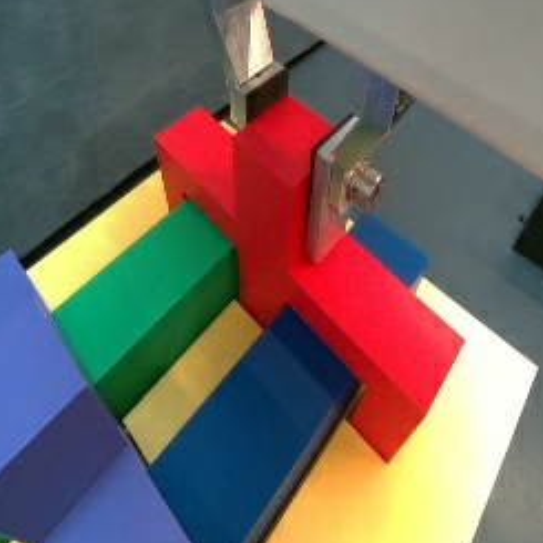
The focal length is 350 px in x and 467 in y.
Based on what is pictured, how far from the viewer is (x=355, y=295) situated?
0.445ft

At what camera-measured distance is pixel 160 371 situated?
0.545 feet

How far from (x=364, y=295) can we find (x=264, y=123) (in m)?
0.06

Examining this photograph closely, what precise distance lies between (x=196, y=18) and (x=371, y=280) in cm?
30.1

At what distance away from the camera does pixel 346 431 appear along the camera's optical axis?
0.508 feet

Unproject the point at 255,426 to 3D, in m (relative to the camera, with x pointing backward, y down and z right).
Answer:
(-0.126, 0.043, -0.006)

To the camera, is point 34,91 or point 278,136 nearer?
point 278,136

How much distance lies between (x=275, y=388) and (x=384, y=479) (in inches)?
2.21

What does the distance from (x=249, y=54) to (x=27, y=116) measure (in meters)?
0.23

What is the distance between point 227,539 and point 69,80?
0.29 metres

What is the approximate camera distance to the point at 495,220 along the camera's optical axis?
0.958 feet

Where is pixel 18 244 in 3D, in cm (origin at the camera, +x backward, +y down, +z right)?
(-26.4, -1.5, -19.5)

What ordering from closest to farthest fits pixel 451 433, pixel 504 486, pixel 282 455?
pixel 282 455, pixel 451 433, pixel 504 486

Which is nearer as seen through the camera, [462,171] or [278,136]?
[278,136]

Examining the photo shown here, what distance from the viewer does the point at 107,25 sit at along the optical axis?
11.76 inches

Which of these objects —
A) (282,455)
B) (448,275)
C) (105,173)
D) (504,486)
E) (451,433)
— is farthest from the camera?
(105,173)

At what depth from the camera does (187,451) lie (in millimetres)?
122

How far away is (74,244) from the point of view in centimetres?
20.6

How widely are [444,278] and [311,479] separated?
176 millimetres

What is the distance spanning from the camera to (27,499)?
0.281 feet

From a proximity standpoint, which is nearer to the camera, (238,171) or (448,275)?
(238,171)

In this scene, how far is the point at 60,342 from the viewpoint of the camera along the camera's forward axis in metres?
0.09

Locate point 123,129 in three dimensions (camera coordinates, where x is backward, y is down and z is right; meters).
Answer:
(-0.306, -0.094, -0.131)
